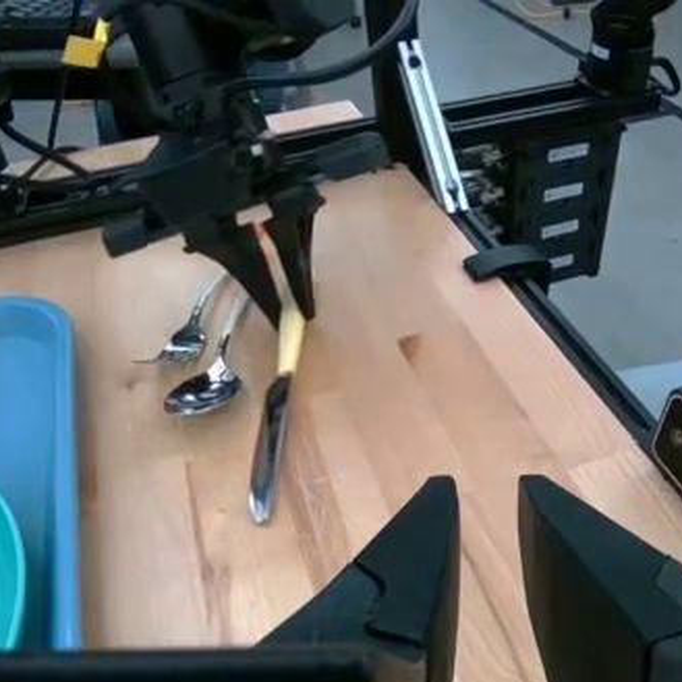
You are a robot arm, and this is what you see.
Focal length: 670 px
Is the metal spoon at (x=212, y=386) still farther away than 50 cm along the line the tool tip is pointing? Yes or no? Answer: No.
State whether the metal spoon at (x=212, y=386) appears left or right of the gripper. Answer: Confirmed: left.
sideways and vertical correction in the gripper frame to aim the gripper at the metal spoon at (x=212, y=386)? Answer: Move 13.1 cm left and 8.1 cm down.
